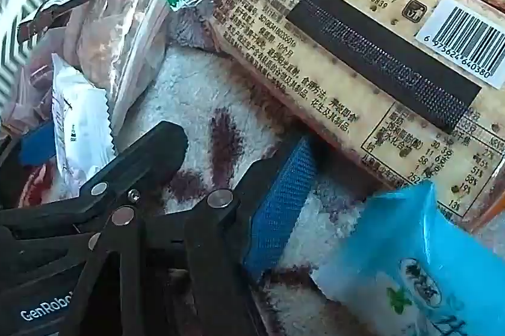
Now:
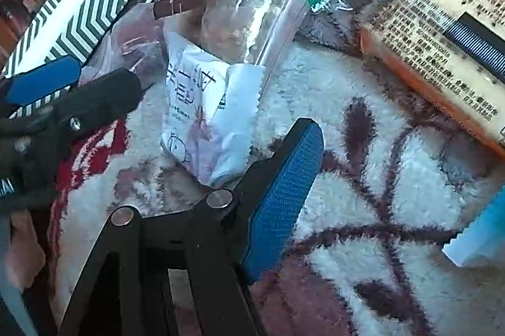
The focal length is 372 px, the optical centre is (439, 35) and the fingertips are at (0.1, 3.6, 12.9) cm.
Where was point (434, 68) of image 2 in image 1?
[277, 64]
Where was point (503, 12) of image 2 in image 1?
out of view
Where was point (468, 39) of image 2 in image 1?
[316, 20]
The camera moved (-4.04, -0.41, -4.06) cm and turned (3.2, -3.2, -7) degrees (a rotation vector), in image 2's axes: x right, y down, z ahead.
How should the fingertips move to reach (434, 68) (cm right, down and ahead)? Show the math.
Match in image 1: (277, 64)
Lens distortion: large, but it mostly cancels out here
Corrected for the turn = (277, 64) rotated by (-3.2, 3.2, 7) degrees = (297, 66)
Shift in x = 297 - 434 = -137 px
Pixels from centre = 297 - 439 = -142 px
Depth = (focal length * move right - pixels from centre * move ahead) / shift = (372 * (-4.04) - (-142) * (-4.06)) / (-137) = (-1502.88 - 576.52) / (-137) = -2079.4 / (-137) = 15.2 cm
Right of the camera = (x - centre x) * depth / focal length = (434 - 439) * 15.2 / 372 = -0.2 cm
Down from the camera = (y - centre y) * depth / focal length = (68 - 35) * 15.2 / 372 = 1.3 cm
Offset = (right, down, depth) - fingertips = (-0.2, 1.3, 15.2) - (0.1, 3.6, 12.9) = (-0.3, -2.3, 2.3) cm
Would the fingertips close on that exact spot? no
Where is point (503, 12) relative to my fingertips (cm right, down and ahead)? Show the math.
Match in image 1: out of view, so can't triangulate
Depth by eye: about 15.1 cm
Right of the camera = (x - centre x) * depth / focal length = (503 - 439) * 15.1 / 372 = 2.6 cm
Down from the camera = (y - centre y) * depth / focal length = (12 - 35) * 15.1 / 372 = -0.9 cm
Offset = (right, down, depth) - fingertips = (2.6, -0.9, 15.1) - (0.1, 3.6, 12.9) = (2.5, -4.5, 2.2) cm
Would the fingertips close on that exact spot? no
